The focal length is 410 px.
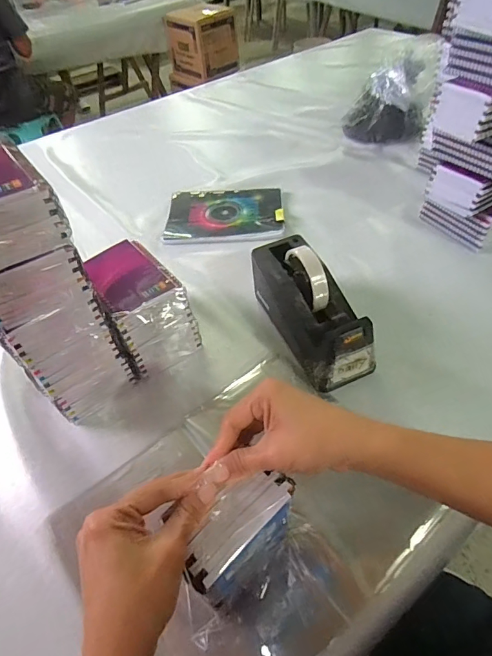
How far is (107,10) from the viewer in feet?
6.602

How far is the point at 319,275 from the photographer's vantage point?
1.609 ft

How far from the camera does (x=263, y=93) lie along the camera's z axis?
1.226 metres

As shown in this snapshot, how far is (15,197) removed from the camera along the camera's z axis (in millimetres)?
332

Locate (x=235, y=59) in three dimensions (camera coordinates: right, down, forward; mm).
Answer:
(-54, -1353, 2079)

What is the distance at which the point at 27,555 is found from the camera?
15.87 inches

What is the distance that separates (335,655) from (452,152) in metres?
0.628

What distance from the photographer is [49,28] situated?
1942mm

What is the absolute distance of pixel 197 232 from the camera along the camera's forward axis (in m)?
0.746

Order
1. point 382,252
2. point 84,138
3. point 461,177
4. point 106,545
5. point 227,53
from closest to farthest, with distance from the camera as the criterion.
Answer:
point 106,545 < point 461,177 < point 382,252 < point 84,138 < point 227,53

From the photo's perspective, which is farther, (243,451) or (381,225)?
(381,225)

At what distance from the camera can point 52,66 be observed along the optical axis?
2115 mm

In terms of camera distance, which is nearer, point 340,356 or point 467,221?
point 340,356

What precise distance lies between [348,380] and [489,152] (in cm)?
36.2

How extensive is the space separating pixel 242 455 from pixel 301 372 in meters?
0.240

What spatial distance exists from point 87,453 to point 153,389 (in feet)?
0.351

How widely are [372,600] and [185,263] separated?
0.533m

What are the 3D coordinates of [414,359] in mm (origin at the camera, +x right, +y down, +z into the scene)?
(213, 40, 523)

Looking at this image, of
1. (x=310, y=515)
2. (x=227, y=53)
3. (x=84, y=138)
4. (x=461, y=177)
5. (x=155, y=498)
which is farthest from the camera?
(x=227, y=53)

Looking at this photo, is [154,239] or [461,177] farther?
[154,239]

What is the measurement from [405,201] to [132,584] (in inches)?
29.58

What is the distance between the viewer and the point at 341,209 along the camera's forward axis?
78.5 cm

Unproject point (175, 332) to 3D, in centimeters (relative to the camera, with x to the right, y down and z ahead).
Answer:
(-9.0, 0.5, 52.3)
